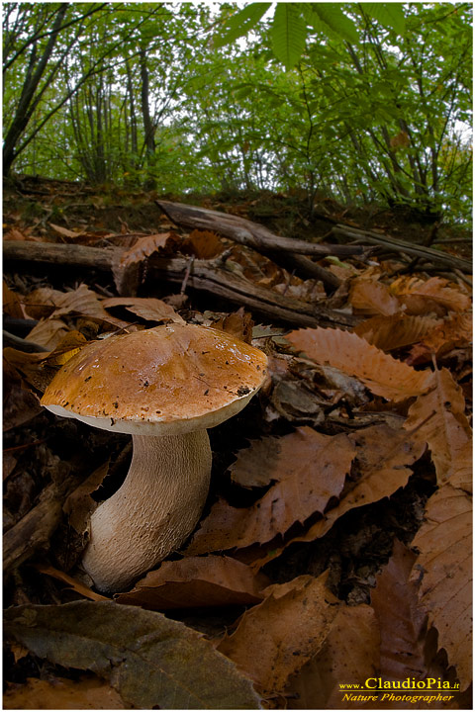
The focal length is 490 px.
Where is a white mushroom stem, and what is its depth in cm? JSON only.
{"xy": [149, 509], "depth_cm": 25.3}
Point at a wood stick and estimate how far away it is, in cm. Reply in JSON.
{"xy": [250, 232], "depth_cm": 51.3}
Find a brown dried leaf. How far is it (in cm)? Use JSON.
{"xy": [134, 654], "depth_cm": 19.1}
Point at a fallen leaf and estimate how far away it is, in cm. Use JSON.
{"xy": [448, 574], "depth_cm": 20.2}
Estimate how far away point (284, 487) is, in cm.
25.0
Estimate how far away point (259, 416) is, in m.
0.302
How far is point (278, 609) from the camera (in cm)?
20.5
